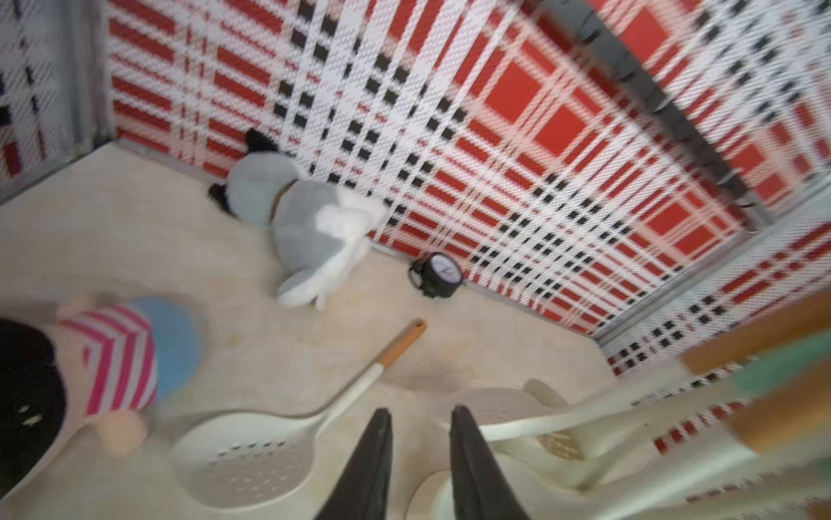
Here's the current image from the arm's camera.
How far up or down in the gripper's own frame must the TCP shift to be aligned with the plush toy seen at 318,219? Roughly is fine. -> Move the gripper 4 centimeters down.
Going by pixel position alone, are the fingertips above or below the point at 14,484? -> In the photo, the fingertips are above the point at 14,484.
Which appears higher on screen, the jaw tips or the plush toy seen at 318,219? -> The plush toy seen at 318,219 is higher in the photo.
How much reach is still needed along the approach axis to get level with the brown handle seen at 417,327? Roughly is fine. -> Roughly 31 centimeters.
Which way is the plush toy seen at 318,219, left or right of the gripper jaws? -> For the plush toy seen at 318,219, it's left.
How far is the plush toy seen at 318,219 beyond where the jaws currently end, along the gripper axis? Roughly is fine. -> Around 29 centimeters to go.
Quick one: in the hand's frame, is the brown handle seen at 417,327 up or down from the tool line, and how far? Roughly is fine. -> It's 22 centimeters down.
